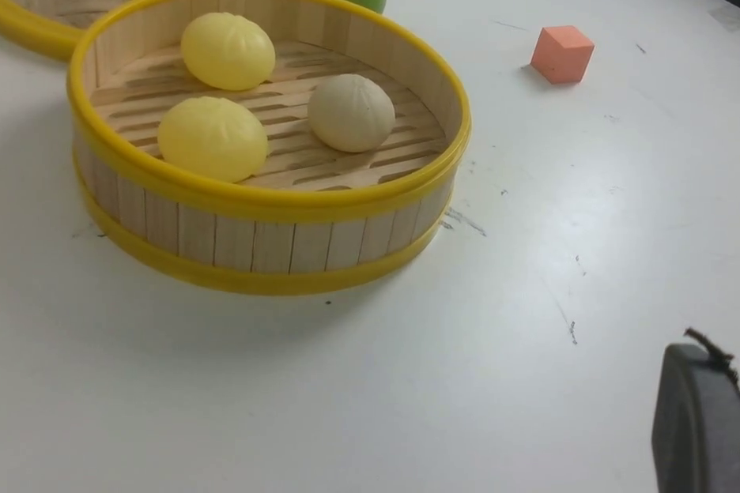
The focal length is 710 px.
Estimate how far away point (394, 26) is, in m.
0.475
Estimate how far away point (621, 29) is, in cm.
73.6
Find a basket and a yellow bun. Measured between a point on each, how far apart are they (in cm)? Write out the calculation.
Basket: at (307, 229), depth ≈ 34.5 cm
Yellow bun: at (213, 134), depth ≈ 36.1 cm
Difference across the image ≈ 7.0 cm
Depth difference = 36.1 − 34.5 = 1.6 cm
Distance = √(difference across the image² + depth difference²) = √(7.0² + 1.6²) = 7.2 cm
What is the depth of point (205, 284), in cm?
36.1
